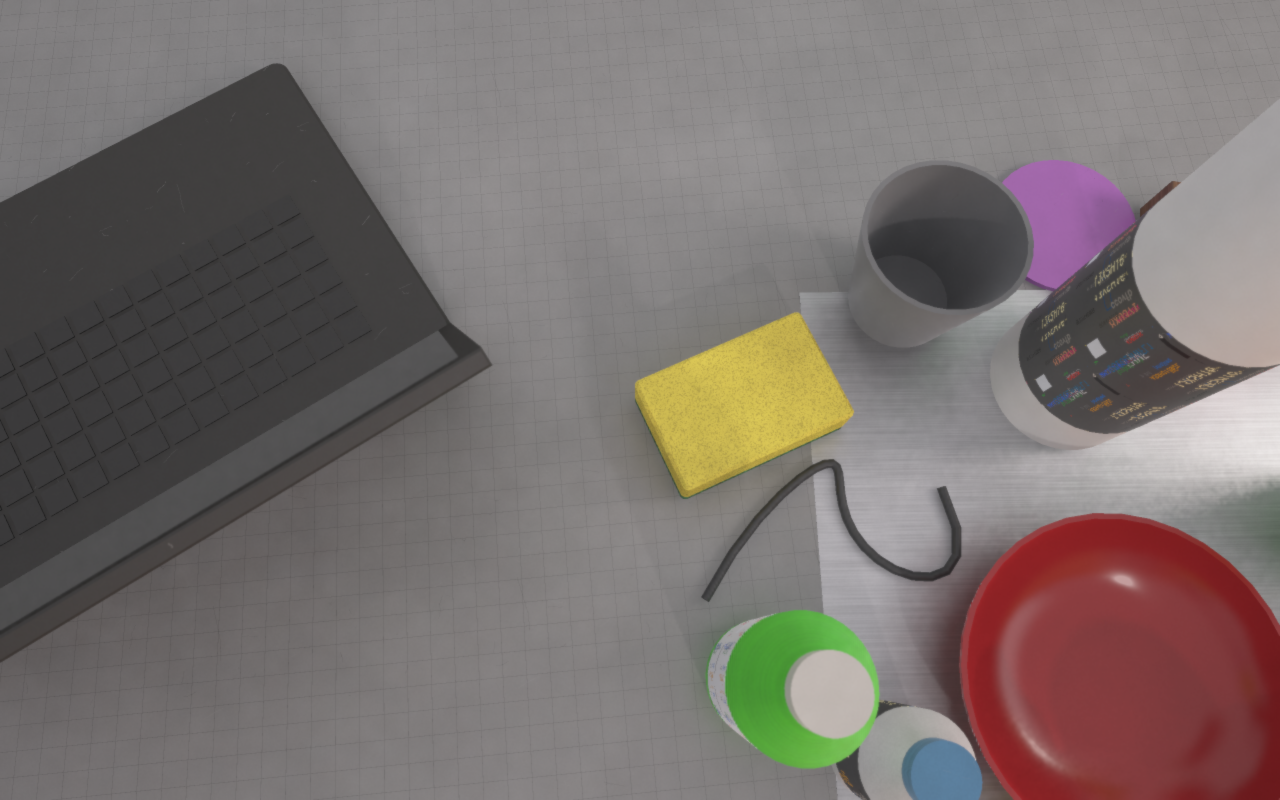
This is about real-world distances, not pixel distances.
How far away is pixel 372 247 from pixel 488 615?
23.9 cm

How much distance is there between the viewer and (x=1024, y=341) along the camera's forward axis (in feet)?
1.559

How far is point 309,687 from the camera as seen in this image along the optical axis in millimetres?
466

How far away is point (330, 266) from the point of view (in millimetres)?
524

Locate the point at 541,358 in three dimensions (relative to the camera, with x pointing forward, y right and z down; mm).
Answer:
(521, -61, -26)

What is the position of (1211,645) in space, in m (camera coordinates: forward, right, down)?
(0.459, 0.312, 0.134)

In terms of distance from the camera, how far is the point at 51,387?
50.0 cm

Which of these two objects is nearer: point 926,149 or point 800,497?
point 800,497

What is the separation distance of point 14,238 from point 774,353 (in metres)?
0.479

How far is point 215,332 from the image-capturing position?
0.511 m

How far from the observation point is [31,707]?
46.2 centimetres

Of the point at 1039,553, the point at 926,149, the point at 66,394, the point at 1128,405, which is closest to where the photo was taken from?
the point at 1128,405

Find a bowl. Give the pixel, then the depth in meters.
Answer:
(1122, 667), 0.467 meters

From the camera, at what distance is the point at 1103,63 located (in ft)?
1.922

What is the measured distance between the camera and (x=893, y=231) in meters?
0.514

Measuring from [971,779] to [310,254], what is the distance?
460 millimetres

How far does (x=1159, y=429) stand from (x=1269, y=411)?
7.0 cm

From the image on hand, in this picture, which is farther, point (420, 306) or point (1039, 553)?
point (420, 306)
